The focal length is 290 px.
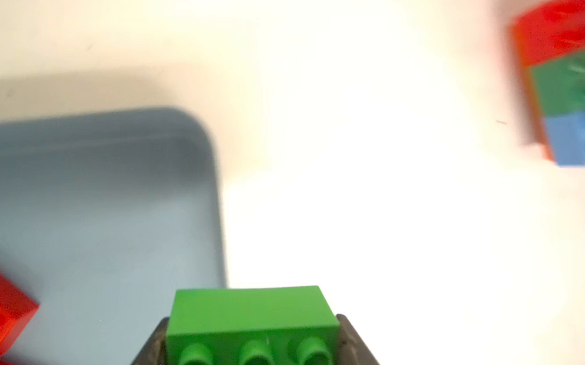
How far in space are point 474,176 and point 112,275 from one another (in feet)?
0.831

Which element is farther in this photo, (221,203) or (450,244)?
(450,244)

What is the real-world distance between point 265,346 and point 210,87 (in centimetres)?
15.4

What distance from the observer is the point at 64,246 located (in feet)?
0.568

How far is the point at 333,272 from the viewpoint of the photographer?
0.208 m

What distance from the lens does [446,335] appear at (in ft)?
0.743

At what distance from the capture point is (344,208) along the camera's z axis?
208mm

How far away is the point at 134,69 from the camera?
0.176m

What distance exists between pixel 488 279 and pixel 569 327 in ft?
0.230

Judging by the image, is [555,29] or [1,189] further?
[555,29]

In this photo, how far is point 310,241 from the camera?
0.670 feet

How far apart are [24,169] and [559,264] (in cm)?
37.1

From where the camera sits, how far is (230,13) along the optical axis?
0.613 ft

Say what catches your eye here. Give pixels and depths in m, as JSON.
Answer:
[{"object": "green brick", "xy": [251, 355], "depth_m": 0.074}]

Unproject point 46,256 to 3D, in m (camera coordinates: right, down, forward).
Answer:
(-0.157, 0.044, 0.171)

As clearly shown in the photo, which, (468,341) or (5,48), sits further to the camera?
(468,341)

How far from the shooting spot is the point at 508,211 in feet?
0.758

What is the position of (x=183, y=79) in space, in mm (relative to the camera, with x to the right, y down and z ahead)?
(-73, -64, 183)
